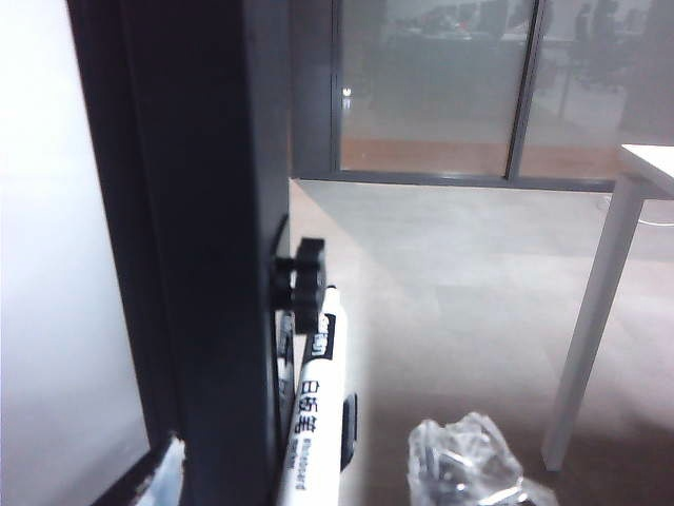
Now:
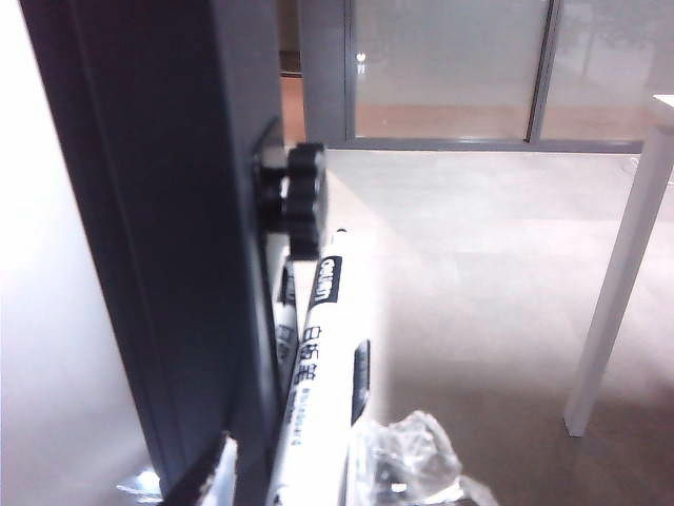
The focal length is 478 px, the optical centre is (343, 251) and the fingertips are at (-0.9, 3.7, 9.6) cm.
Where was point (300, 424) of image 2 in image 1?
[303, 470]
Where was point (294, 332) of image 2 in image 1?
[289, 383]
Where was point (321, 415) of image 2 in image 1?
[320, 463]
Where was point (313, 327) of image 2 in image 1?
[311, 381]
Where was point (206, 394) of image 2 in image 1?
[222, 442]
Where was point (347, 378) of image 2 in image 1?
[337, 429]
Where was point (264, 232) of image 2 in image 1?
[275, 308]
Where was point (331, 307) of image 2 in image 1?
[327, 364]
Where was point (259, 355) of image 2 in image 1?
[266, 409]
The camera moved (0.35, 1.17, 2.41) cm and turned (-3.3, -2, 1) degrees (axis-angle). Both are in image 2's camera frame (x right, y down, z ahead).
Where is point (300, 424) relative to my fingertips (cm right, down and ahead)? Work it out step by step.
In image 1: (303, 470)
Lens distortion: small, but there's too little parallax to triangulate reliably
Depth by eye ≈ 10.2 cm
Right of the camera = (x - centre x) × depth / focal length = (300 - 343) × 10.2 / 478 = -0.9 cm
Down from the camera = (y - centre y) × depth / focal length = (424 - 251) × 10.2 / 478 = 3.7 cm
From the fingertips = (right, down, depth) - fingertips = (-0.9, 3.7, 10.2) - (-0.9, 3.7, 9.6) = (0.0, 0.0, 0.6) cm
Would the fingertips close on that exact spot? maybe
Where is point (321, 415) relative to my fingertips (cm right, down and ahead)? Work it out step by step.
In image 1: (320, 463)
Lens distortion: small, but there's too little parallax to triangulate reliably
Depth by eye ≈ 10.4 cm
Right of the camera = (x - centre x) × depth / focal length = (321 - 343) × 10.4 / 478 = -0.5 cm
Down from the camera = (y - centre y) × depth / focal length = (415 - 251) × 10.4 / 478 = 3.6 cm
From the fingertips = (right, down, depth) - fingertips = (-0.5, 3.6, 10.4) - (-0.9, 3.7, 9.6) = (0.4, -0.1, 0.8) cm
Would the fingertips close on that exact spot? maybe
